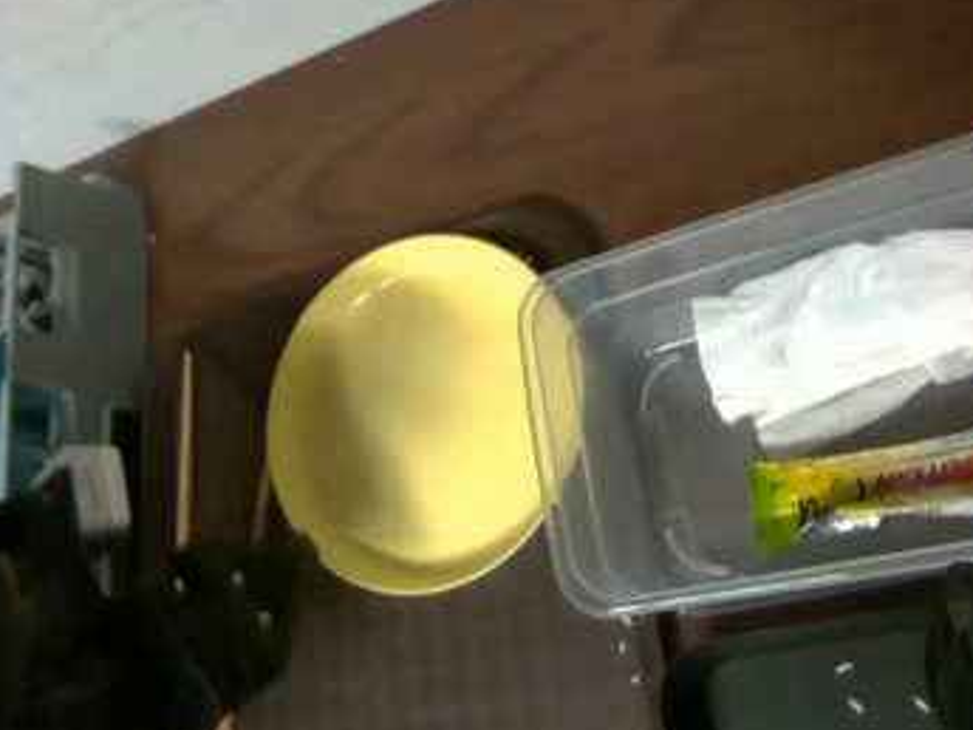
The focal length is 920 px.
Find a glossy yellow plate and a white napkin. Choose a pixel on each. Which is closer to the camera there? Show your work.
Glossy yellow plate: pixel (400, 445), depth ≈ 49.3 cm
White napkin: pixel (878, 321), depth ≈ 37.0 cm
Depths: 37.0 < 49.3
Answer: white napkin
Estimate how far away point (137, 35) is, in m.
0.57
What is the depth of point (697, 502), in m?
0.41
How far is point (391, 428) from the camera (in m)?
0.50
